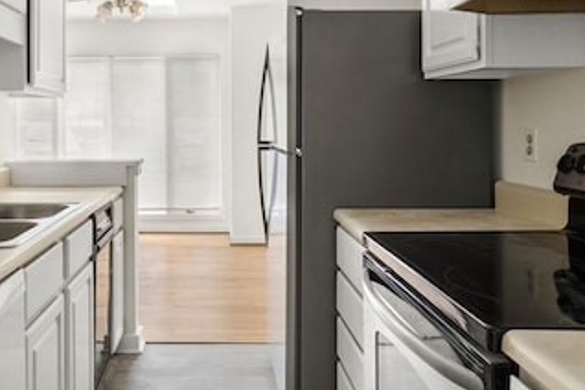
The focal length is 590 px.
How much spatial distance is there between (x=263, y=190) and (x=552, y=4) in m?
2.00

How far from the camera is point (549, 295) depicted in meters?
1.25

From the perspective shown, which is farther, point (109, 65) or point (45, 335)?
point (109, 65)

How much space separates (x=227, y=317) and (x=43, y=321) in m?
2.37

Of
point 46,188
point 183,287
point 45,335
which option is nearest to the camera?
point 45,335

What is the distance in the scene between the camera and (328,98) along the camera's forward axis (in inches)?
95.0

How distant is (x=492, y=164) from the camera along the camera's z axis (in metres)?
2.48

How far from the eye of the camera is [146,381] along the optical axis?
3001mm

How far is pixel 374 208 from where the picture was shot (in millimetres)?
2471

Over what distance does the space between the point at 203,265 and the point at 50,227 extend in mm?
3584

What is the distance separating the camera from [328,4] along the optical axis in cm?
319

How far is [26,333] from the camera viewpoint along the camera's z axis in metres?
1.61

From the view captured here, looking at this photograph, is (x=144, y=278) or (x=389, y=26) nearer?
(x=389, y=26)

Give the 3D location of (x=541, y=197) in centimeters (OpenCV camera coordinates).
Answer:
(81, 0, 213)

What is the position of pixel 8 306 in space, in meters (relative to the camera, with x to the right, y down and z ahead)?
(-0.70, 0.28, 1.41)

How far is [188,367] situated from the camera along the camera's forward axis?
10.6ft

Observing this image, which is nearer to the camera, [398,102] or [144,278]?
[398,102]

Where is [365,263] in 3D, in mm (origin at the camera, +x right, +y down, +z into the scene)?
(205, 197, 1845)

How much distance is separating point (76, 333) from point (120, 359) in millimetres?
1119

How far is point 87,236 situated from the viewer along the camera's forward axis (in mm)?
2347

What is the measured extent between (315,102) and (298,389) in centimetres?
118

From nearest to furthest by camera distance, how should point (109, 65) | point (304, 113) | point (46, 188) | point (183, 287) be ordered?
point (304, 113) → point (46, 188) → point (183, 287) → point (109, 65)

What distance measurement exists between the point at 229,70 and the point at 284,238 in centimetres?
421
